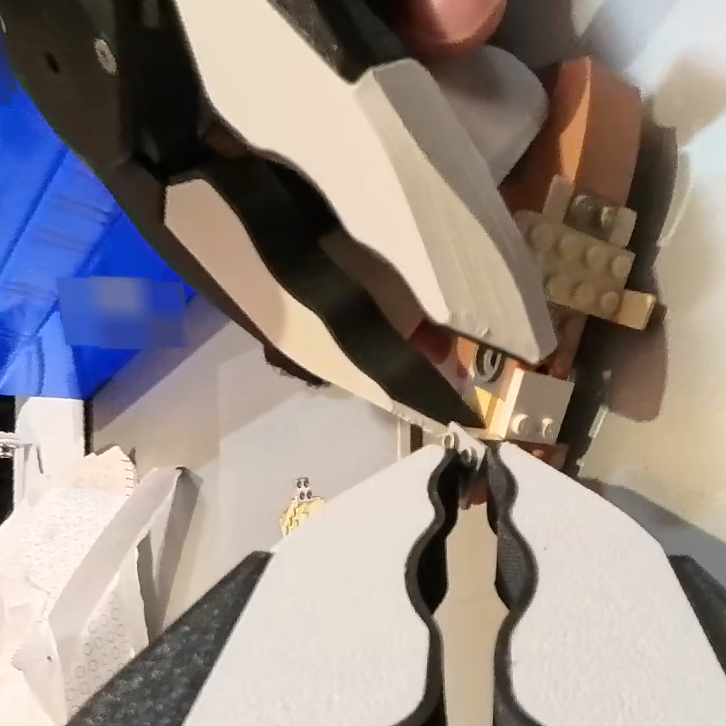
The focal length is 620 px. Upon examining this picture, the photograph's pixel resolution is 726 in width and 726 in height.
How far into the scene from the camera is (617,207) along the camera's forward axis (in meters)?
0.143

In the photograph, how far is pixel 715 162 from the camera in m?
0.143

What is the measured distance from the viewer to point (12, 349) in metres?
0.375

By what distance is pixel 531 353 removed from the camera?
4.74 inches

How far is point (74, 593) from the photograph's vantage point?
0.304 meters

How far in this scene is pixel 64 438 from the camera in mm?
471

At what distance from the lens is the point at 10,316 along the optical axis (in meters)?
0.346

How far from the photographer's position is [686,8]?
159 mm
